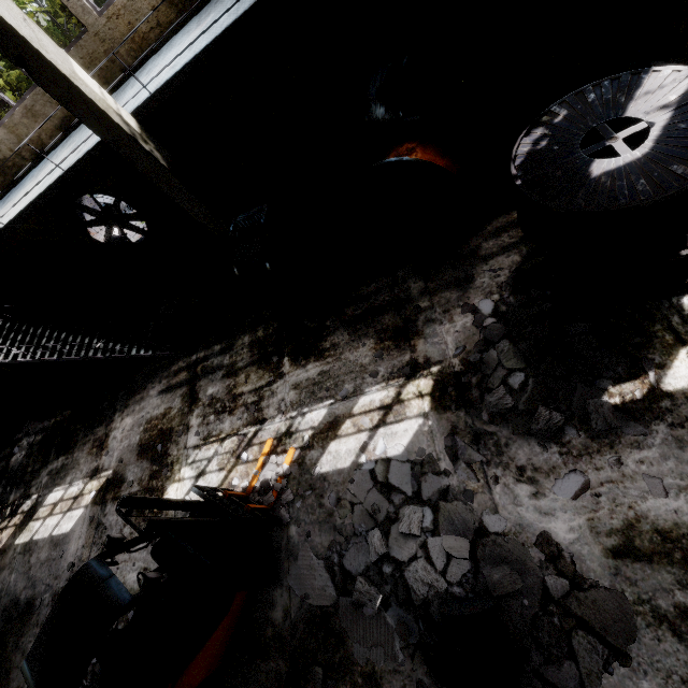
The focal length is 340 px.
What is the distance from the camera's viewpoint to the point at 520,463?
4527mm

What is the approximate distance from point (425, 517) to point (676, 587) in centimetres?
256

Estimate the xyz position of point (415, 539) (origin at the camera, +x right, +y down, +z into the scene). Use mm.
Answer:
(949, 2590, 4566)

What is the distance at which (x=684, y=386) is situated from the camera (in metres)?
4.06

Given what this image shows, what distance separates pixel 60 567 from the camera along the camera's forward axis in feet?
26.7

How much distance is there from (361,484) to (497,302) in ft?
12.0

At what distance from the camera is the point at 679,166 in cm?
339

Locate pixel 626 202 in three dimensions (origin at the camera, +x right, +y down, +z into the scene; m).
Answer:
(2.87, -1.44, 3.49)

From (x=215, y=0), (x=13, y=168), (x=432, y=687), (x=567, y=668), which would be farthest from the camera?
(x=13, y=168)

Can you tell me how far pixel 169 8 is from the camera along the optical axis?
6793 millimetres

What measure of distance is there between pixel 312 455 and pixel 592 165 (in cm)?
567

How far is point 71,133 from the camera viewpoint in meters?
8.47

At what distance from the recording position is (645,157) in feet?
11.8

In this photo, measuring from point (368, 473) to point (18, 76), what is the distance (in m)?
66.9

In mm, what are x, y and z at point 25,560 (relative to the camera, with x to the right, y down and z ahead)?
(-8274, 5623, 8930)

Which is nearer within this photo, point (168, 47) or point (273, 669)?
point (273, 669)

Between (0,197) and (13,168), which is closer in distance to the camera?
(13,168)

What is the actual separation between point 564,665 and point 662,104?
6.09m

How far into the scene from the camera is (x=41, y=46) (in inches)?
192

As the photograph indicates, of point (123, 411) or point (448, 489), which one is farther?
point (123, 411)

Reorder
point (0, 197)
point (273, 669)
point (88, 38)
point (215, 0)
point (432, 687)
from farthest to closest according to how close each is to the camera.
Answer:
point (0, 197)
point (88, 38)
point (215, 0)
point (273, 669)
point (432, 687)

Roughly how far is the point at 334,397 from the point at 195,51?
6.25m

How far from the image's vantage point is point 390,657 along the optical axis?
434cm
